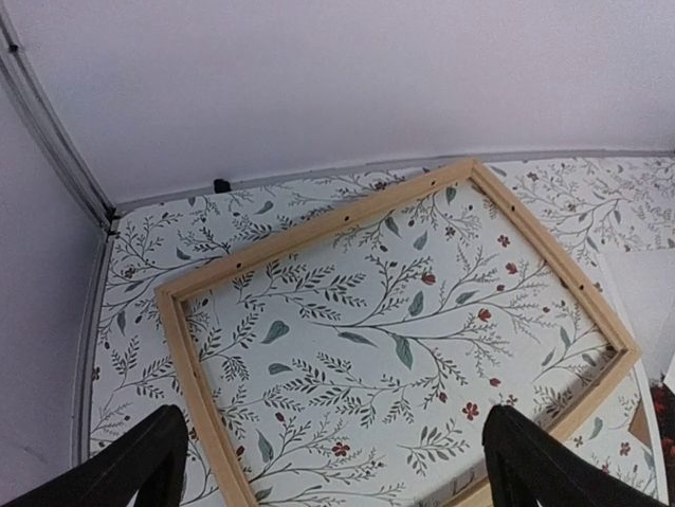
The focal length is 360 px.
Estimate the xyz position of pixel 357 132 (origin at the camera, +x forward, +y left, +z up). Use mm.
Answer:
(462, -26, 160)

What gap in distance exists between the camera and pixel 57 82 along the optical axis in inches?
11.90

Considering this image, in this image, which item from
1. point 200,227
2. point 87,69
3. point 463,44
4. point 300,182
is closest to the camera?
point 87,69

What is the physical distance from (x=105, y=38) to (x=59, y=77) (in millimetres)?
82

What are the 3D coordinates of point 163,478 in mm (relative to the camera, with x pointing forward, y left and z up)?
(78, 48, -62)

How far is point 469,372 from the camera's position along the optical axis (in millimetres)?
329

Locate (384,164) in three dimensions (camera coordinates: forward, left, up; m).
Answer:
(0.494, -0.066, 0.125)

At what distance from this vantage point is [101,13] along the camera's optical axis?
0.259m

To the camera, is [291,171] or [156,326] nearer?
[156,326]

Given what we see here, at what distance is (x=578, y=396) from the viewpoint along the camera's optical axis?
0.302 meters

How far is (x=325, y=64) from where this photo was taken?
370 mm

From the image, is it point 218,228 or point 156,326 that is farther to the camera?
point 218,228

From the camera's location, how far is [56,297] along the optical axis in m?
0.352

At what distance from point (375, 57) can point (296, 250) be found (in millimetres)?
241

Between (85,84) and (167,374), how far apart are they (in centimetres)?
34.4

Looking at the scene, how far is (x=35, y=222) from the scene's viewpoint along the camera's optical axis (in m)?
0.326

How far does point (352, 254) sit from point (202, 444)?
255 mm

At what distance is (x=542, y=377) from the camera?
320mm

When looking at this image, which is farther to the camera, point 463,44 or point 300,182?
point 300,182

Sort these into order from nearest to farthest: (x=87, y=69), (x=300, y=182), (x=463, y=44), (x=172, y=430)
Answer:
(x=172, y=430) < (x=87, y=69) < (x=463, y=44) < (x=300, y=182)

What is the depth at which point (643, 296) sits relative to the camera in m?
0.360

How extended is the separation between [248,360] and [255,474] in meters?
0.114

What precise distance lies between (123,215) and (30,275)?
0.176 meters
